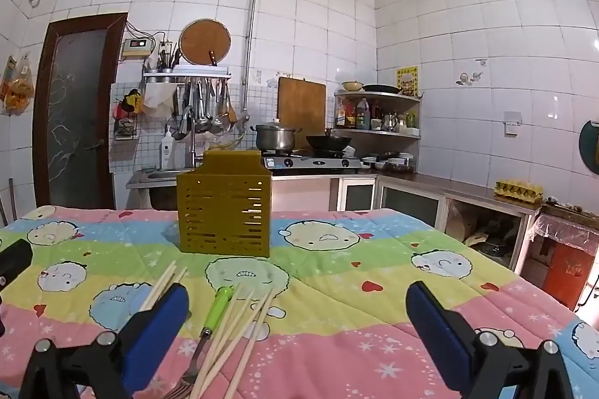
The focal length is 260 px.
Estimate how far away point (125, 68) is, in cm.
129.0
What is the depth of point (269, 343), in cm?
22.1
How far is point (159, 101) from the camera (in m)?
1.34
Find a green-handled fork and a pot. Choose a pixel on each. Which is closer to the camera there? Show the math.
Green-handled fork: at (182, 389), depth ≈ 15.5 cm
Pot: at (274, 136), depth ≈ 153.2 cm
Depths: 15.5 < 153.2
Answer: green-handled fork
